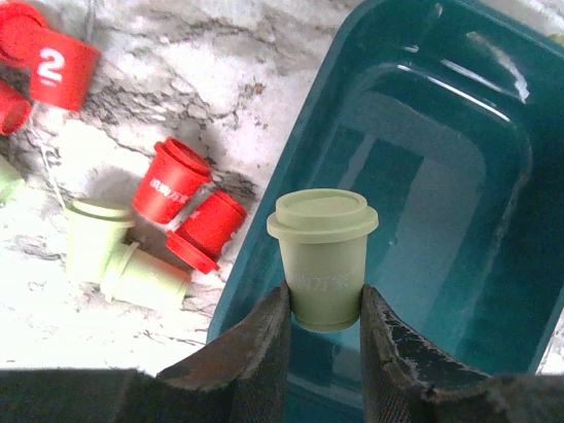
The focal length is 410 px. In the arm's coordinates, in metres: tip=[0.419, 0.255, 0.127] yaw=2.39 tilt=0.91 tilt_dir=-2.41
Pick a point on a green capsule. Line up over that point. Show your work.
Green capsule: pixel (323, 257)
Where the gripper would land: (316, 298)
Error right in the image ≈ 0.001 m
Error up in the image ≈ 0.015 m
Image right, in the arm's axes = (cos(yaw), sin(yaw)) = (cos(2.39), sin(2.39)) = (-0.731, 0.683)
Image up, in the arm's axes = (-sin(yaw), cos(yaw)) = (-0.683, -0.731)
Move = error right × image right + error up × image up = 0.001 × (-0.731, 0.683) + 0.015 × (-0.683, -0.731) = (-0.011, -0.010) m
New position = tip + move = (0.419, 0.255) + (-0.011, -0.010) = (0.408, 0.245) m
Distance to move = √((-0.011)² + (-0.010)²) = 0.015 m
Already lined up (within 0.02 m)? 0.015 < 0.02, so yes
